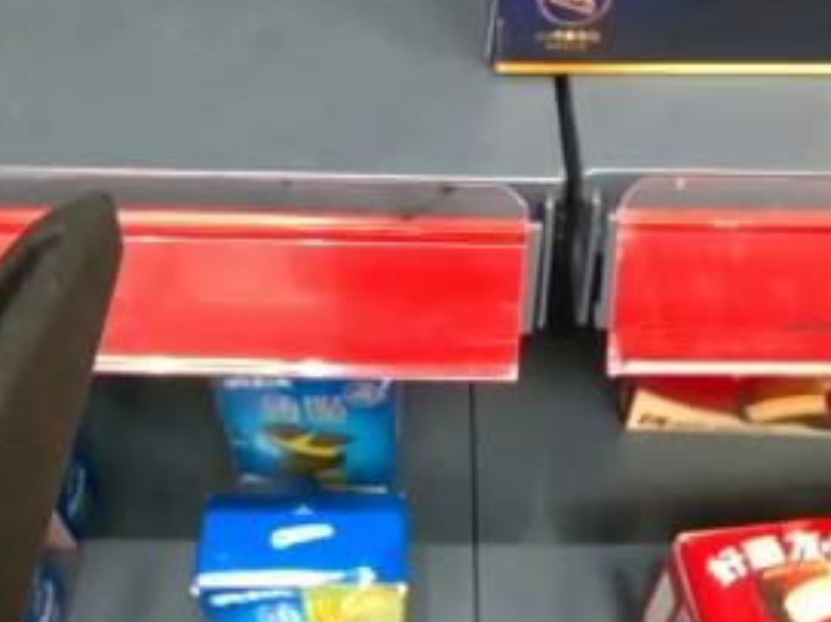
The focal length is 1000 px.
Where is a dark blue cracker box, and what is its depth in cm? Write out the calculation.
Position in the image: (298, 571)
Endpoints: (194, 585), (406, 585)
Apparent size = 406 − 194 = 212 px
Real size ≈ 9.5 cm
Distance from the camera = focal length × real size / apparent size = 1000 × 9.5 / 212 = 44.8 cm
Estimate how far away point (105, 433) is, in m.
0.621
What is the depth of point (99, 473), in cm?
60.7
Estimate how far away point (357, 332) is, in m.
0.232
